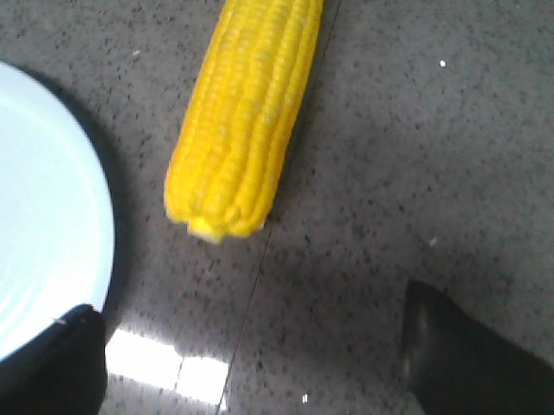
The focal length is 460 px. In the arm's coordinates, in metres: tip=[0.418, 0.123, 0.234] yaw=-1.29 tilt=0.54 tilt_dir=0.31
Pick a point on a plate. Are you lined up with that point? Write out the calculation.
Plate: pixel (31, 236)
Where the gripper would land: (263, 314)
Offset right in the image ≈ -0.112 m
Offset up in the image ≈ 0.041 m
Image right, in the arm's axes = (cos(yaw), sin(yaw)) = (cos(-1.29), sin(-1.29)) = (0.277, -0.961)
Image up, in the arm's axes = (-sin(yaw), cos(yaw)) = (0.961, 0.277)
Move = offset right × image right + offset up × image up = -0.112 × (0.277, -0.961) + 0.041 × (0.961, 0.277) = (0.008, 0.119) m
New position = tip + move = (0.418, 0.123) + (0.008, 0.119) = (0.426, 0.242) m
Length of the move = √(0.008² + 0.119²) = 0.119 m
Lined up (within 0.02 m)? 0.119 ≥ 0.02, so no
